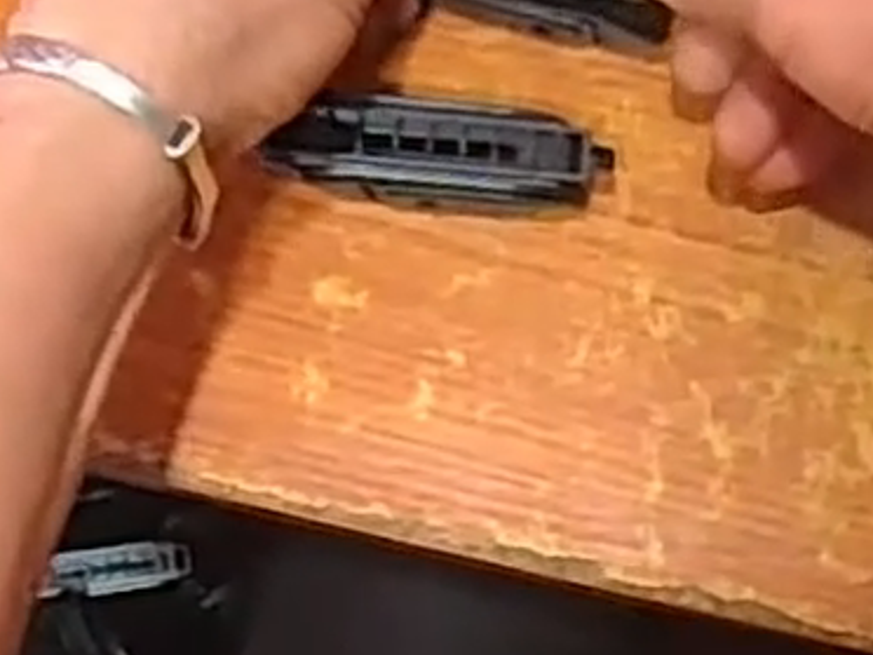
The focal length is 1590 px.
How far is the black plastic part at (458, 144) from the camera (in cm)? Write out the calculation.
Edge pixels: (274, 135), (610, 173)
Actual span: about 8.2 cm
Span in pixels = sqrt((610 - 274)^2 + (173 - 135)^2) = 338 px
Distance = focal length * actual span / span in pixels = 1590 * 8.2 / 338 = 38.6 cm
